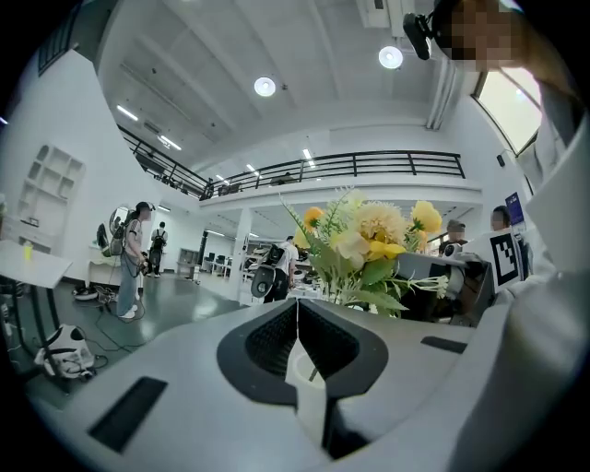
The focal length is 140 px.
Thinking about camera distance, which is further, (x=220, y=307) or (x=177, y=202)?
(x=177, y=202)

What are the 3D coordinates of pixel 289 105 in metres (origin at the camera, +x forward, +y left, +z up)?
(3.848, 0.256, 4.413)

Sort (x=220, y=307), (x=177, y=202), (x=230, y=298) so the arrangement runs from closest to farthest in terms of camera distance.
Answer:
1. (x=220, y=307)
2. (x=230, y=298)
3. (x=177, y=202)

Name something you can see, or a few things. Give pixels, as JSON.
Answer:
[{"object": "slit", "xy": [296, 323]}]

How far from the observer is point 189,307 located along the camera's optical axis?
6.754ft

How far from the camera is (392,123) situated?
2823 mm

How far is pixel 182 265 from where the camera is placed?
4.620 m

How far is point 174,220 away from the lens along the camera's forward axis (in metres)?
4.332

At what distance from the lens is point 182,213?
4.628m

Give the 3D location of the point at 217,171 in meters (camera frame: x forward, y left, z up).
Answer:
(6.691, 4.353, 3.365)

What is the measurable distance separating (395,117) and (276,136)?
3699mm

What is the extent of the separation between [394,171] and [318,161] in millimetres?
1839

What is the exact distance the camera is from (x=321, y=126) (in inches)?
137.13

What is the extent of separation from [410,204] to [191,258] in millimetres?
7462

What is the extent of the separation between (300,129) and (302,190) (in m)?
2.419

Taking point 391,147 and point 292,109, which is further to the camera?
point 292,109

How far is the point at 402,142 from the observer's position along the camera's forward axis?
105.32 inches

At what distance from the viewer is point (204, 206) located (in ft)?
14.287
